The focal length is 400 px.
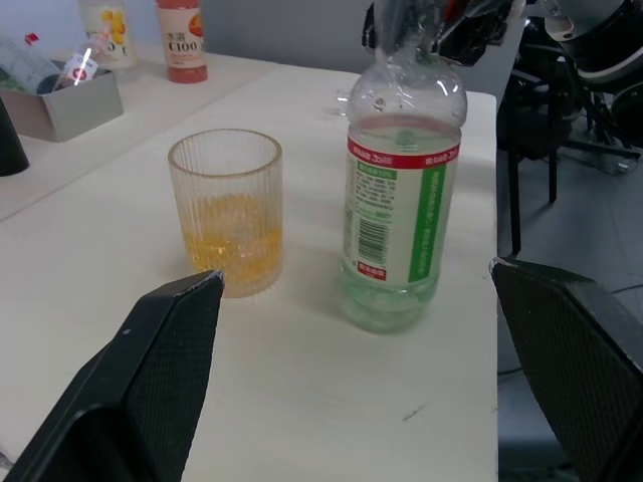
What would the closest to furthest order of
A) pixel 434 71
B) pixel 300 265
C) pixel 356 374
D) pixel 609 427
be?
pixel 609 427, pixel 434 71, pixel 356 374, pixel 300 265

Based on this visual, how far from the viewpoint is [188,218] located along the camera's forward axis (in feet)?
0.79

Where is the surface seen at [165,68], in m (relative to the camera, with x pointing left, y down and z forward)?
(0.272, -0.297, 0.680)

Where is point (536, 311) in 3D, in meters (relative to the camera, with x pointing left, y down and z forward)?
(-0.044, 0.015, 0.081)

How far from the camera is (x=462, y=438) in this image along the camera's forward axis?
199 mm

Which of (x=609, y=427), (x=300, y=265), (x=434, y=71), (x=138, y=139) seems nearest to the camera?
(x=609, y=427)

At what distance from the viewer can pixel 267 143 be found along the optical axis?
261 millimetres

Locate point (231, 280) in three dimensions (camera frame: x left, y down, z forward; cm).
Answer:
(6.0, 2.7, 26.1)

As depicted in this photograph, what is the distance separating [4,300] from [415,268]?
0.866 feet

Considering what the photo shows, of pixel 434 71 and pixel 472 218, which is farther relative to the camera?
pixel 472 218

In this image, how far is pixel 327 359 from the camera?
232 mm

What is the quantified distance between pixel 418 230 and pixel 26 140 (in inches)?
18.23

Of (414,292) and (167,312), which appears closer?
(167,312)

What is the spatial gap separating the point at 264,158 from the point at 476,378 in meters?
0.19

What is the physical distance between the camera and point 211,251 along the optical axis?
250 mm

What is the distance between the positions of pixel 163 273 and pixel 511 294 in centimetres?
25.1

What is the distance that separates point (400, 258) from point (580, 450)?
152 mm

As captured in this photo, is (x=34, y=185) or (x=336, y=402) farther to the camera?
(x=34, y=185)

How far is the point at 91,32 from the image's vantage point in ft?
1.83

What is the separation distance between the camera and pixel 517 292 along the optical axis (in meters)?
0.09

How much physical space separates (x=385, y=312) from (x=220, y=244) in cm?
11.1

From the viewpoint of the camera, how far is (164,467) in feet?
0.21

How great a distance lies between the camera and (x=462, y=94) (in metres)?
0.19
